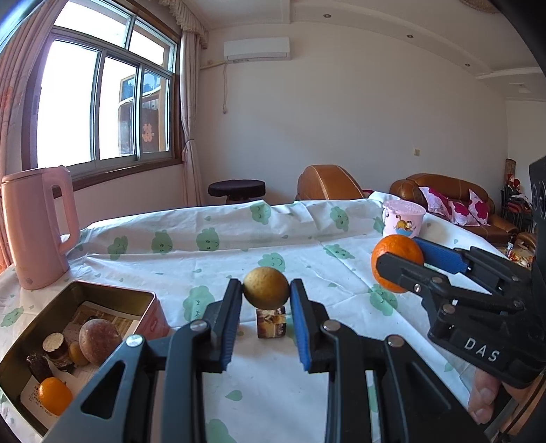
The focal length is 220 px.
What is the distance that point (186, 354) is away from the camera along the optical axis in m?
0.06

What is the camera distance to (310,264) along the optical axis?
13.47 inches

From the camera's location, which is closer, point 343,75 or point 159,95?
point 159,95

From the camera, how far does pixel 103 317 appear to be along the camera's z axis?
18.6 centimetres

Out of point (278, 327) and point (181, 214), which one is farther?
point (181, 214)

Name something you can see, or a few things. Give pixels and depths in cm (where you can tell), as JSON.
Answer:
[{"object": "small yellow fruit", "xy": [266, 288], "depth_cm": 11.0}, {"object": "tin", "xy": [13, 356]}, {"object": "bench", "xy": [237, 188], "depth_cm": 201.2}]

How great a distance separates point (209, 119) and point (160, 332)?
103.13 inches

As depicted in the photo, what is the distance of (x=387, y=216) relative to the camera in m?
0.42

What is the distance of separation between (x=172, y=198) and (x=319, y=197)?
1.47m

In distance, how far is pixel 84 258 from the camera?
30.0 cm

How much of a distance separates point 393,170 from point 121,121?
2985mm

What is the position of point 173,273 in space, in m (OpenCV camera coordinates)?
(-0.155, 0.081, 0.301)

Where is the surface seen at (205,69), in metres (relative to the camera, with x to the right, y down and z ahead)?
(-0.822, -1.937, 2.103)

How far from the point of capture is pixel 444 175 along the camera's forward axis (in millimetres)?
2146

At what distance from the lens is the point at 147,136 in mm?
1667

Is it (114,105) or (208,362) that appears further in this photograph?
(114,105)

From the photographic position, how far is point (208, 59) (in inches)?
80.26

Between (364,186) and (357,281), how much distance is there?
2.49 m
